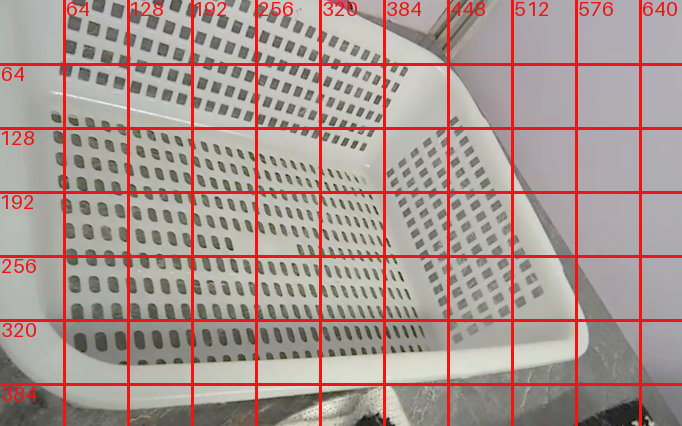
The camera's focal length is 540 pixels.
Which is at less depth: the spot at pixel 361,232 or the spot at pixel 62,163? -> Should be the spot at pixel 62,163.
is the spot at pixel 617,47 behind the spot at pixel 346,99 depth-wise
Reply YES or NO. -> YES
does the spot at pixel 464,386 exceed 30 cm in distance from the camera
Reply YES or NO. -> YES
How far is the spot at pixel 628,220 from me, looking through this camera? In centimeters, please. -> Estimated at 67.0 cm.
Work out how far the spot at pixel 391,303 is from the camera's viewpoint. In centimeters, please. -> Roughly 42.3 cm from the viewpoint.
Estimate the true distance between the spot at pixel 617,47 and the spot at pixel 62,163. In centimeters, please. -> Close to 63.7 cm.
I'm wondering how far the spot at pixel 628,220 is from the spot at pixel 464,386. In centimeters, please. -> They're about 37.2 cm apart.
